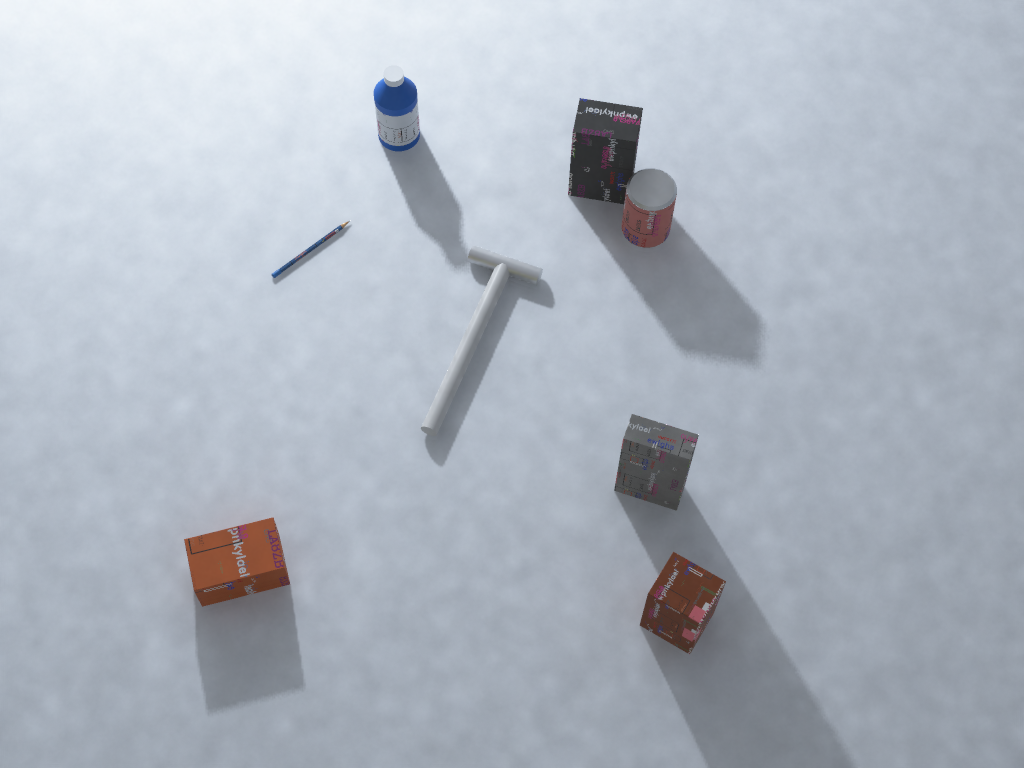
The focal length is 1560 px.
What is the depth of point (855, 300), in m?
2.314
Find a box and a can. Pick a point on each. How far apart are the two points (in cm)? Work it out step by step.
Box: at (236, 562), depth ≈ 204.9 cm
Can: at (648, 207), depth ≈ 225.5 cm
Gap in the image plane ≈ 74.5 cm
Depth gap = 225.5 - 204.9 = 20.6 cm
Distance = sqrt(gap in the image plane^2 + depth gap^2) = sqrt(74.5^2 + 20.6^2) = 77.3 cm
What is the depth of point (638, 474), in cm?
209.6
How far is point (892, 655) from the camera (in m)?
2.068
